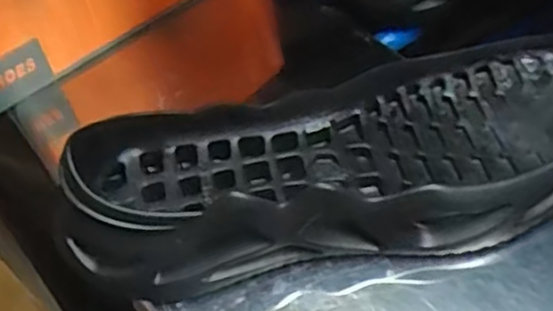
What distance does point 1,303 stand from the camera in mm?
497

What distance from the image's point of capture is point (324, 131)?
1.332 ft

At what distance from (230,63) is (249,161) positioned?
8.61 inches

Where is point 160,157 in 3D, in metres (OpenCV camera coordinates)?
(-0.067, 0.001, 0.400)

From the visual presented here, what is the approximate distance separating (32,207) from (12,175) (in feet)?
0.163

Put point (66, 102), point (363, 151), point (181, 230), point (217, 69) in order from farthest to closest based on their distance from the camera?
point (217, 69) > point (66, 102) > point (363, 151) > point (181, 230)

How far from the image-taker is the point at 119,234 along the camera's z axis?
0.340m

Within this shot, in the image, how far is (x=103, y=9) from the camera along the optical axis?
1.588 ft

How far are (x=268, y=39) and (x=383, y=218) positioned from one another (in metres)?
0.307

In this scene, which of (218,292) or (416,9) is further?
(416,9)

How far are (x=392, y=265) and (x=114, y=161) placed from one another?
0.166 metres

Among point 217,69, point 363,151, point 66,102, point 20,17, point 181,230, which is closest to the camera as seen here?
point 181,230

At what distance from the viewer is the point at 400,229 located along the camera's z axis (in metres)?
0.356

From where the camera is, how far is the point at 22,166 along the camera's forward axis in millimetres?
779

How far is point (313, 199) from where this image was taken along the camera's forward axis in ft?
1.126

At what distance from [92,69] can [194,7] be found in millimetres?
100

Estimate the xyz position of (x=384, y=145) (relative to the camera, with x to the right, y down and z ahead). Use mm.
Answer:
(62, -6, 401)

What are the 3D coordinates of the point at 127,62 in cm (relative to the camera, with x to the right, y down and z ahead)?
(-11.7, -7.2, 53.9)

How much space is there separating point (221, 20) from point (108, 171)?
8.83 inches

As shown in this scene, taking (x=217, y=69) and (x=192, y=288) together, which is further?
(x=217, y=69)

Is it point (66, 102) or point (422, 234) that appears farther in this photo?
point (66, 102)

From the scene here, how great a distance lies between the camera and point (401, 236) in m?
0.359

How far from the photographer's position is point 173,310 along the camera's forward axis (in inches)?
14.21
